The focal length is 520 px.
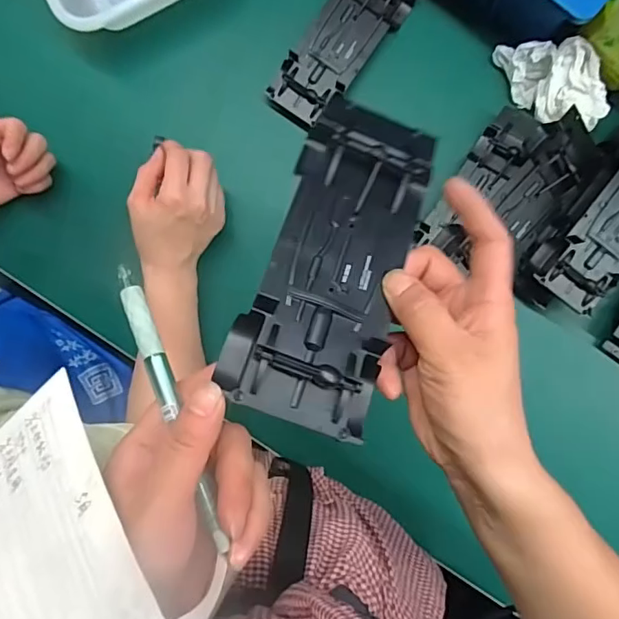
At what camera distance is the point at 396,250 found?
0.28 m

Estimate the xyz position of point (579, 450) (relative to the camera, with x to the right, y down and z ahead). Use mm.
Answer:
(305, 159, 585)

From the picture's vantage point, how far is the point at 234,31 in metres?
0.54

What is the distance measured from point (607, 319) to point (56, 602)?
20.87 inches

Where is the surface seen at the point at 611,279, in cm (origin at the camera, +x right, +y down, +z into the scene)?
(27.9, -2.8, 47.9)

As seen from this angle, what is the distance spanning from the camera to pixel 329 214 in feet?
0.91

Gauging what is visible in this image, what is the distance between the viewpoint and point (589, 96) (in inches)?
19.01

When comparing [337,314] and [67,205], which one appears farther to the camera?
[67,205]

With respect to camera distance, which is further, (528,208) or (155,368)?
(528,208)

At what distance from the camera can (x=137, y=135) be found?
0.57 metres

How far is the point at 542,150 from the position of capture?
0.48 m

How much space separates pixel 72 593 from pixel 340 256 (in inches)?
7.38

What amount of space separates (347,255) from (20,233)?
464 millimetres

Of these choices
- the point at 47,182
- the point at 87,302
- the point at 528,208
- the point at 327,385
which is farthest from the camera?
the point at 87,302

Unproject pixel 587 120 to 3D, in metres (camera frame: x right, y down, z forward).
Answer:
(0.261, -0.177, 0.486)

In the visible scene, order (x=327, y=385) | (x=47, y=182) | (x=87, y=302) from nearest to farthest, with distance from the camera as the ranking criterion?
(x=327, y=385) < (x=47, y=182) < (x=87, y=302)

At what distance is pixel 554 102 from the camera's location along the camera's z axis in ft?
1.64

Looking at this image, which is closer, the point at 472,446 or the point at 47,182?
the point at 472,446

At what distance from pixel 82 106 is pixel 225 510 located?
524mm

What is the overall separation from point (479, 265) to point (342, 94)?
1.088 feet

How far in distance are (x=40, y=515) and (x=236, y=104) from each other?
453 mm

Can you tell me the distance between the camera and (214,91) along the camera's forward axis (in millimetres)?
554

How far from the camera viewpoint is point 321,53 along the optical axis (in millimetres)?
529
